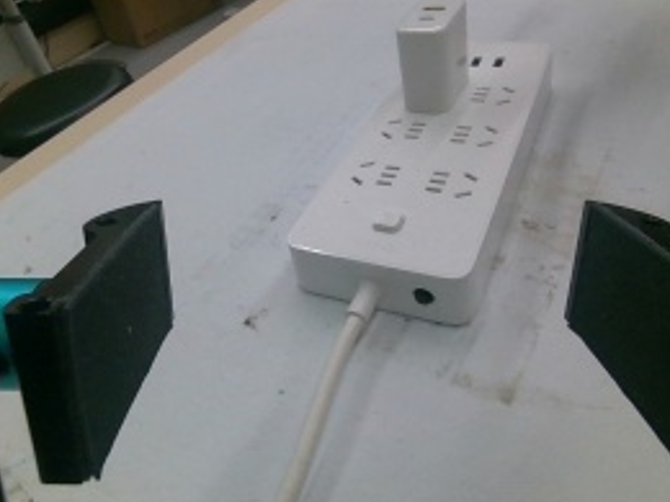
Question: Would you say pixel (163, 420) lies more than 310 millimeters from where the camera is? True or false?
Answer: False.

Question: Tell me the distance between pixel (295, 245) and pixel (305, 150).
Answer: 137 millimeters.

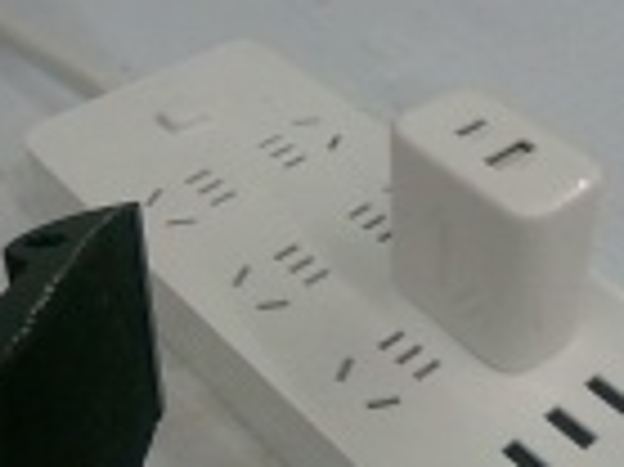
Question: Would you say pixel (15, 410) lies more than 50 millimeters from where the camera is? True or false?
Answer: True.

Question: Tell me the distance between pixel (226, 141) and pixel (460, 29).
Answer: 143 millimeters.

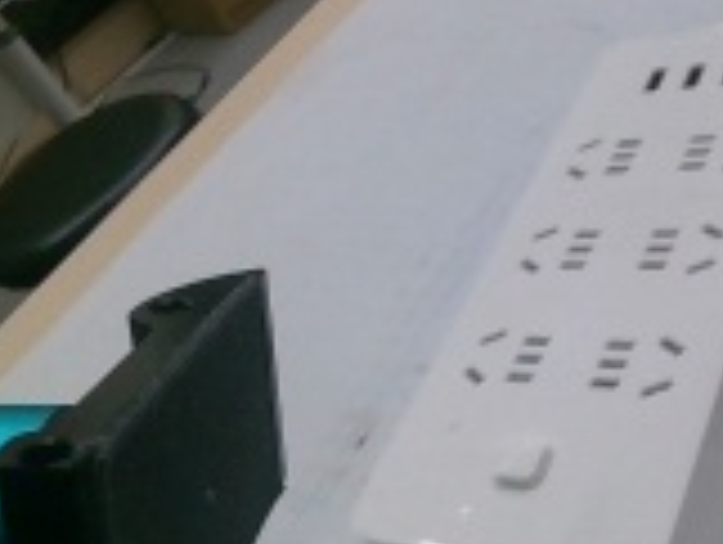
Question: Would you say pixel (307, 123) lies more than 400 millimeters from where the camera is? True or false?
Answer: True.

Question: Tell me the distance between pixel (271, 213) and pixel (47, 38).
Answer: 2877 millimeters.

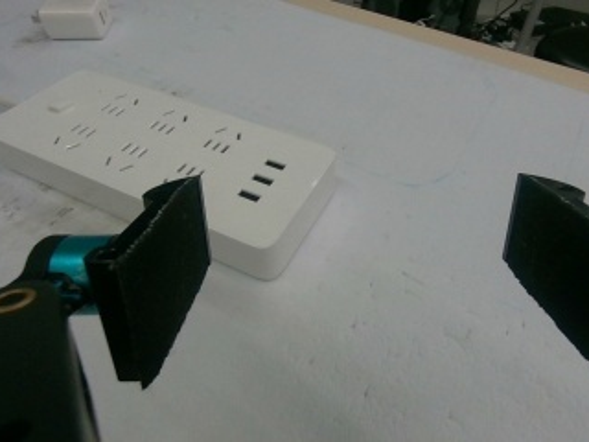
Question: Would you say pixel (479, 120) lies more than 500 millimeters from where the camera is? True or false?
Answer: False.

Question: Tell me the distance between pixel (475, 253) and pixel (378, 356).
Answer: 88 millimeters.

